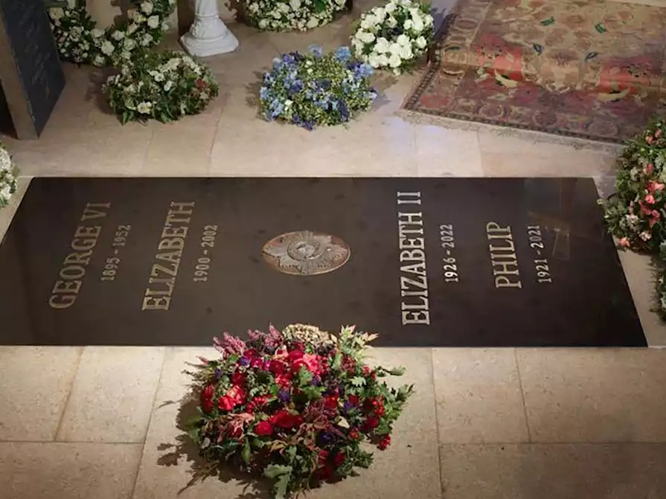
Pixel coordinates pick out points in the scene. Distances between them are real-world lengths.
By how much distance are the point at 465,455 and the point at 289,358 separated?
696 mm

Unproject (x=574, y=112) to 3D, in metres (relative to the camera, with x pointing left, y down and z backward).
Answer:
(-1.34, -0.76, -5.68)

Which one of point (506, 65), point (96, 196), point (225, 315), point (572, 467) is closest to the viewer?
point (572, 467)

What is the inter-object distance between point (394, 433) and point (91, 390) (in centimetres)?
116

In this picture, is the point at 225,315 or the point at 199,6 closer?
the point at 225,315

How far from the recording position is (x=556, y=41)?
6.18 m

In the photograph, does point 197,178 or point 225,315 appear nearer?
point 225,315

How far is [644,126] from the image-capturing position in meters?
5.47

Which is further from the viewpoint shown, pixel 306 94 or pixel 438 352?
pixel 306 94

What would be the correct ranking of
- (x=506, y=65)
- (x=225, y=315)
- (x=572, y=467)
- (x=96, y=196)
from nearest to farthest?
(x=572, y=467), (x=225, y=315), (x=96, y=196), (x=506, y=65)

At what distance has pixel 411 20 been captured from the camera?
619 cm

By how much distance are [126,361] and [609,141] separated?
9.40 feet

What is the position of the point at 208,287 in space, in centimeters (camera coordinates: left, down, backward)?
(53, 16, -436)

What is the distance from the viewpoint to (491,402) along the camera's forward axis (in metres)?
3.76

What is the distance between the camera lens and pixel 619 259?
4511mm

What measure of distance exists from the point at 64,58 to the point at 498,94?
2.73 metres

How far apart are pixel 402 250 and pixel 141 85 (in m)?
1.97

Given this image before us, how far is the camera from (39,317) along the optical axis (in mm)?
4215

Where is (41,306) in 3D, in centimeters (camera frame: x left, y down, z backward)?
(123, 24, -427)

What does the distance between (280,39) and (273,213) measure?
226cm

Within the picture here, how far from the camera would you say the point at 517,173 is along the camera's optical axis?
16.9 ft

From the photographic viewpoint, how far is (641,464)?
11.5 ft

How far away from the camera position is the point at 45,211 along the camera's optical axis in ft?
16.1
